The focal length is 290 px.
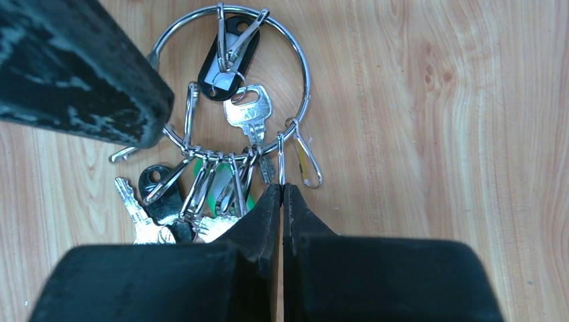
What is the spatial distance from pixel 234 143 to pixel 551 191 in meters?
0.178

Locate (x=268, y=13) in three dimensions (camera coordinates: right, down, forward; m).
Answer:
(-0.007, -0.076, 0.150)

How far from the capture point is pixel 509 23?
0.160 m

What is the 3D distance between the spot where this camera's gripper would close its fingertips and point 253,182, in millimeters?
12

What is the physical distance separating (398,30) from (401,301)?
0.535 feet

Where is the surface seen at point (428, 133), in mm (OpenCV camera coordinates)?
(81, -14, 158)

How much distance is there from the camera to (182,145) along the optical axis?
14.9cm

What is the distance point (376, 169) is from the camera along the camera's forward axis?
0.515ft

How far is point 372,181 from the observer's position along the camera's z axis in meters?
0.157

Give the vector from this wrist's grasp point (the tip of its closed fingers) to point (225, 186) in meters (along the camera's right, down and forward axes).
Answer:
(-0.024, -0.004, 0.001)

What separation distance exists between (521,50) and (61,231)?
10.68 inches

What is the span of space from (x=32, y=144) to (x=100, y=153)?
0.037 metres

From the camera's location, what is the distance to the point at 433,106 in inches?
6.22

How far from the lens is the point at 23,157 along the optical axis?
5.99 inches

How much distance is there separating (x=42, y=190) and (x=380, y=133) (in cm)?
18.4

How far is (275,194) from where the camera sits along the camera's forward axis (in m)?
0.128

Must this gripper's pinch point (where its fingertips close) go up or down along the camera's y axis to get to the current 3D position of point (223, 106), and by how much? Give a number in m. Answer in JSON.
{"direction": "up", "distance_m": 0.046}

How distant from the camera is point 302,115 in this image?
154 mm

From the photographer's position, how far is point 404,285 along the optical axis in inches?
1.21

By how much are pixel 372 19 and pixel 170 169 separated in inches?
5.40

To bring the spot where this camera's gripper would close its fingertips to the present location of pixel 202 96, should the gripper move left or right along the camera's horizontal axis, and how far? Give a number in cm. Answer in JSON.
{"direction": "left", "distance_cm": 3.6}

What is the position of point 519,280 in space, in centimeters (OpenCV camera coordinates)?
(13.2, 6.7, 15.8)
